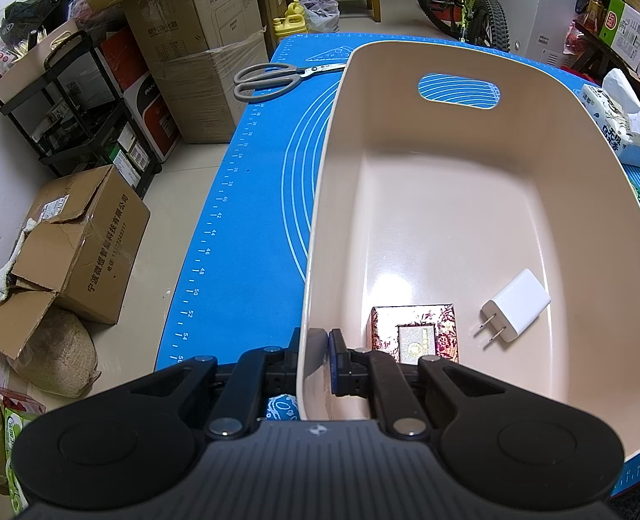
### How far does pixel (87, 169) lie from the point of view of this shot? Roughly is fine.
70 cm.

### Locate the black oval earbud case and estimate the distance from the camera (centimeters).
Not in this picture.

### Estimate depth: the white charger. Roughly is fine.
19 cm.

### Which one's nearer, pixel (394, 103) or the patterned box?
The patterned box.

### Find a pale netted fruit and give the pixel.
No pale netted fruit in view.

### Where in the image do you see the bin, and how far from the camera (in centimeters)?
(528, 125), 23 cm

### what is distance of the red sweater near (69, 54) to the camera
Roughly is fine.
Not in frame.

